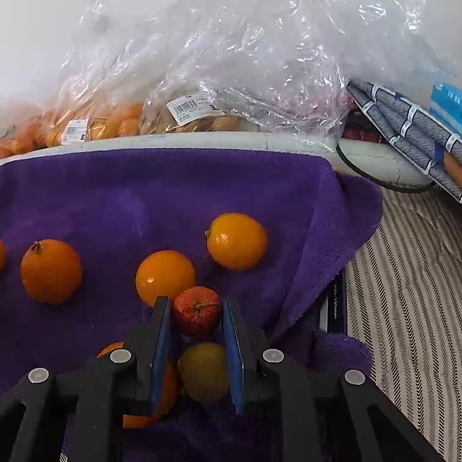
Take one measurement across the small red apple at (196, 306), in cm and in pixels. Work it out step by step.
Real size: about 2.4 cm
Endpoints: (196, 286), (196, 338)
Size in pixels = 338 - 286 = 52 px
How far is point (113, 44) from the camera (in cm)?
28.5
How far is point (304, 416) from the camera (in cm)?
5.2
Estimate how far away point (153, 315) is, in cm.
10.4
